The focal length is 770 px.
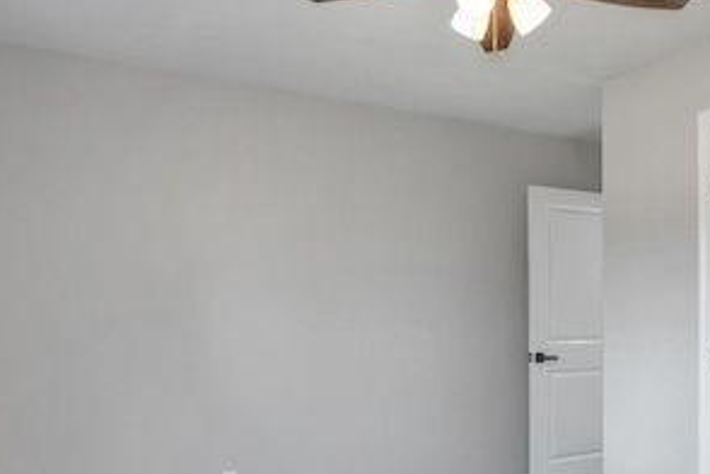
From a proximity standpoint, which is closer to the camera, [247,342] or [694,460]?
[694,460]

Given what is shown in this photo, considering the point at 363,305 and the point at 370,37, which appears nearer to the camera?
the point at 370,37

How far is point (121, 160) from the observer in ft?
13.1

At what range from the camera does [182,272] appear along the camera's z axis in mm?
4063

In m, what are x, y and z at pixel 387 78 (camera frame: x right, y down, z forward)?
(0.19, -0.80, 4.12)

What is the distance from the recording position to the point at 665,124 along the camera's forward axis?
3582 millimetres

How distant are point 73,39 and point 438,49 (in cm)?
163

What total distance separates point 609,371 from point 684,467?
0.64m

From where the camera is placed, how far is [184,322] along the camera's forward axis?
13.2 feet

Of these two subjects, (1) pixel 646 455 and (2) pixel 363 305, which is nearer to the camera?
(1) pixel 646 455

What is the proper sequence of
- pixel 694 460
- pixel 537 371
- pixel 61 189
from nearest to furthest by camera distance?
1. pixel 694 460
2. pixel 61 189
3. pixel 537 371

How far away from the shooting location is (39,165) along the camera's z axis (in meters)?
3.86

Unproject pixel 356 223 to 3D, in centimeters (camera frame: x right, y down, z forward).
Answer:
(2, -6, 452)

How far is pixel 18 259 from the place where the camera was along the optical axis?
3778 mm

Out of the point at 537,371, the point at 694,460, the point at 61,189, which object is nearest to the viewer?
the point at 694,460

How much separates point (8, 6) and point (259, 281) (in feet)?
5.44

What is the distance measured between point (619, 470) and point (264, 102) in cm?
272

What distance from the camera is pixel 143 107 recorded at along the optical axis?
4.08 meters

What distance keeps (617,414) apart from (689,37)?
183cm

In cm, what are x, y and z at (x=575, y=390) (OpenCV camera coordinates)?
(147, 101, 485)

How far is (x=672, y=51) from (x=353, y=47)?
58.1 inches

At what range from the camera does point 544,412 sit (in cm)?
472

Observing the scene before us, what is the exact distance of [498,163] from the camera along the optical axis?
5.01 m
